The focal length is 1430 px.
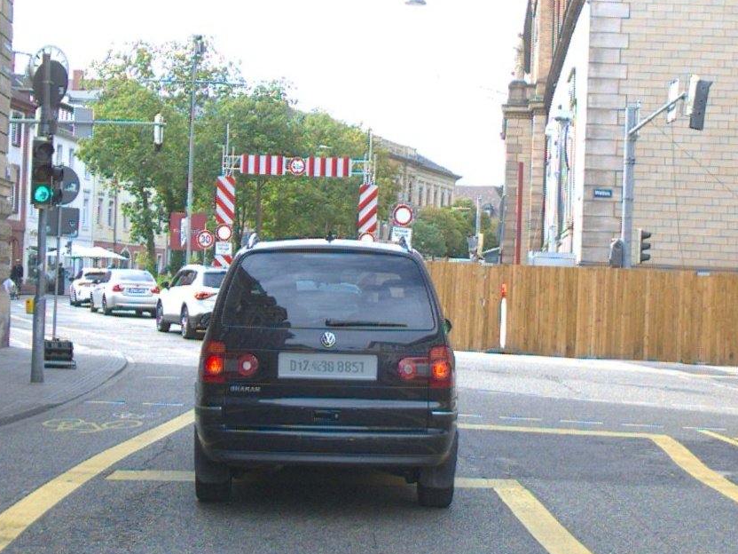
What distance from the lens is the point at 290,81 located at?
67597 millimetres

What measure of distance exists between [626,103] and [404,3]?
748 cm

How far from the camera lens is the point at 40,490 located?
9.84 meters

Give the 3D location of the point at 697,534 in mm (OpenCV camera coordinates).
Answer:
(2058, 1538, 9027)

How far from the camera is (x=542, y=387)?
2247cm

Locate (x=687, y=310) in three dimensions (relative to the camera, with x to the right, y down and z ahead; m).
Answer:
(7.33, 0.72, 33.06)

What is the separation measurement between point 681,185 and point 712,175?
831 millimetres

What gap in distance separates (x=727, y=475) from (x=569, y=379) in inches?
511

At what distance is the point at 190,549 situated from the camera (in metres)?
7.92

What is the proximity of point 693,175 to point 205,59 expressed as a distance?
1488 inches

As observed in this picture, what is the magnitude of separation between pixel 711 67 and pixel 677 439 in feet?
82.6

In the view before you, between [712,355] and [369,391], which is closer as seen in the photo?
[369,391]

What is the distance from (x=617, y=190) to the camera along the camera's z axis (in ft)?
125

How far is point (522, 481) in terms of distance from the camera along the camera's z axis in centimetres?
1102

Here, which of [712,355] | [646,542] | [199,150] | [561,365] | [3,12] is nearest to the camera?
[646,542]

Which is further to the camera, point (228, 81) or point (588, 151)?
point (228, 81)

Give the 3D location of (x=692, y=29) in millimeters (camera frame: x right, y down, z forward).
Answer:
(8584, -6250, 38212)

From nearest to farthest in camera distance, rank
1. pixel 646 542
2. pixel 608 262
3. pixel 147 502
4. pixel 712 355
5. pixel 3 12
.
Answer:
pixel 646 542 < pixel 147 502 < pixel 3 12 < pixel 712 355 < pixel 608 262

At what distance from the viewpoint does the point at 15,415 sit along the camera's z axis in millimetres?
14639

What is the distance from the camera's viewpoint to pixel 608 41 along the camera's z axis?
38255mm

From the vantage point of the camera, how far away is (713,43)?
38.2 m

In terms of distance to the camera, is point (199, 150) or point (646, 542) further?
point (199, 150)

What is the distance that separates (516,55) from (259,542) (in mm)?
62187
